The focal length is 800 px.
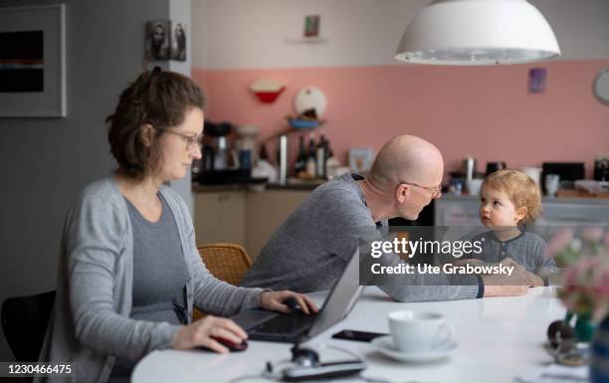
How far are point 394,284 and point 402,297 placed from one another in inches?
1.7

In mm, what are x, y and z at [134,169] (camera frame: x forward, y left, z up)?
(2064, 436, 56)

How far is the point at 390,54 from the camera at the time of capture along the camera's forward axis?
21.1 feet

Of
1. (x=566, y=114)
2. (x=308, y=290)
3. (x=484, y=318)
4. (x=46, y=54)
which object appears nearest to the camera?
(x=484, y=318)

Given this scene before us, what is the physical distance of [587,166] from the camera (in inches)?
235

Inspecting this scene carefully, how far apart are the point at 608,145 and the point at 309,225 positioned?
4135 mm

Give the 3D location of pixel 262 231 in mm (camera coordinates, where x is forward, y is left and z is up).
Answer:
(6492, 342, -322)

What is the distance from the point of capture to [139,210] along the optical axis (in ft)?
6.85

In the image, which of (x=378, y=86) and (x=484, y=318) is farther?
(x=378, y=86)

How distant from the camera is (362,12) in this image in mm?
6477

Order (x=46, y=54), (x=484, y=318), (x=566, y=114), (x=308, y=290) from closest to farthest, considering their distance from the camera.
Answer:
(x=484, y=318) < (x=308, y=290) < (x=46, y=54) < (x=566, y=114)

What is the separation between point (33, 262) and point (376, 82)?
127 inches

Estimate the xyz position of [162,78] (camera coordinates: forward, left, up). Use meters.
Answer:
(2.08, 0.37, 0.29)

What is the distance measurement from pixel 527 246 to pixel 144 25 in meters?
2.20

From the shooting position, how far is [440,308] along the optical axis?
7.08 feet

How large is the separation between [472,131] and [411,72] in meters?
0.68

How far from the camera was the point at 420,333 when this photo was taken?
1526mm

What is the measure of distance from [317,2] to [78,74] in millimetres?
2929

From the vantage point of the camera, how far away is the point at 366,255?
91.3 inches

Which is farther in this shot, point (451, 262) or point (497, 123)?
point (497, 123)

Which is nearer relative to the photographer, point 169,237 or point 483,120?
point 169,237

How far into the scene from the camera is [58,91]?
13.8ft

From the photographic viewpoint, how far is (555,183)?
571 centimetres
